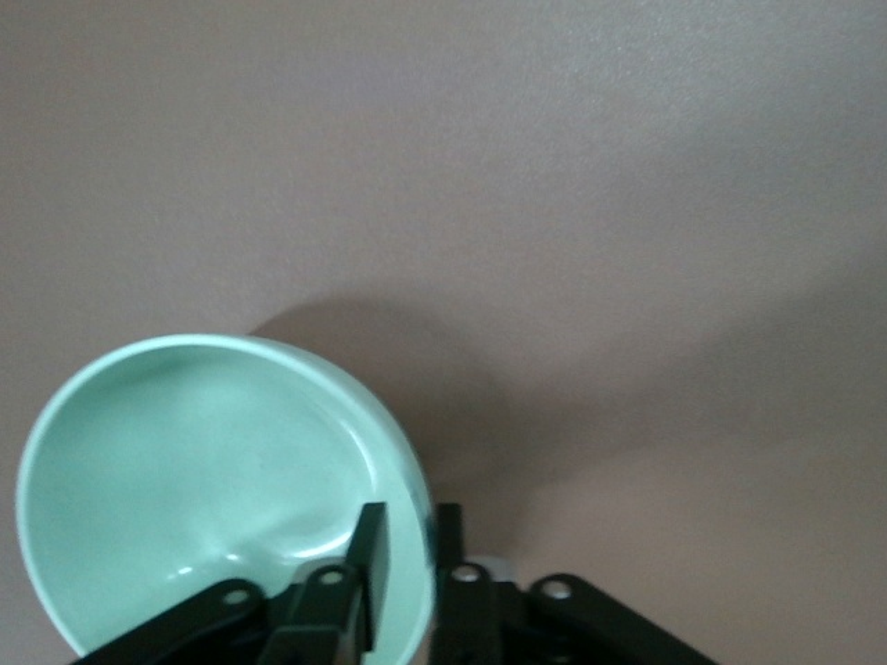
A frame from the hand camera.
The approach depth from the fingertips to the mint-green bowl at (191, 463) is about 35 mm.
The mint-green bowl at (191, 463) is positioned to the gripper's left.
